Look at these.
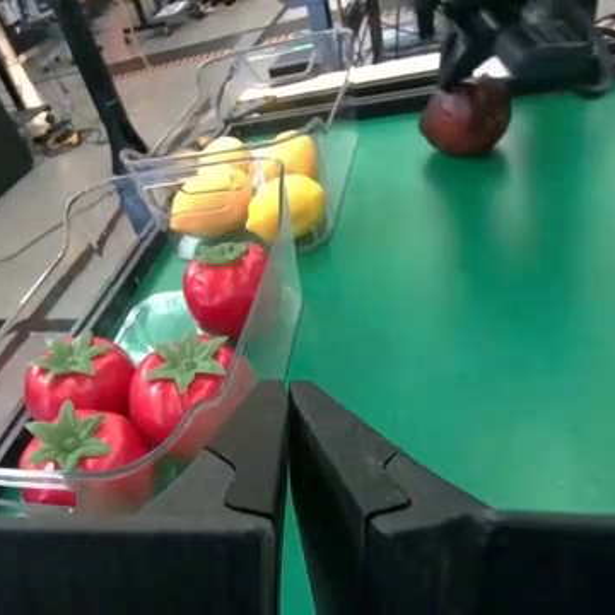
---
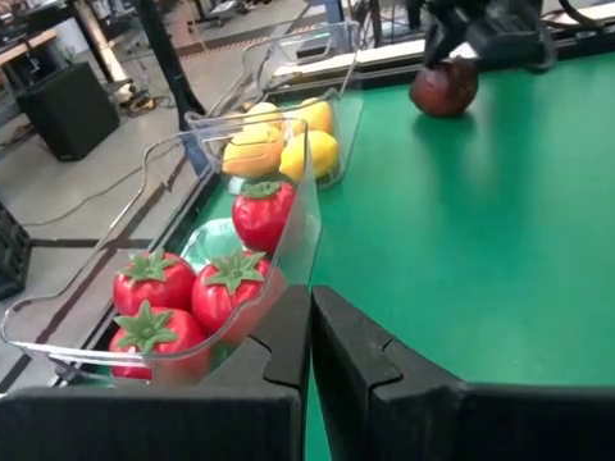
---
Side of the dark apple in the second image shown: right.
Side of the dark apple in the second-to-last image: right.
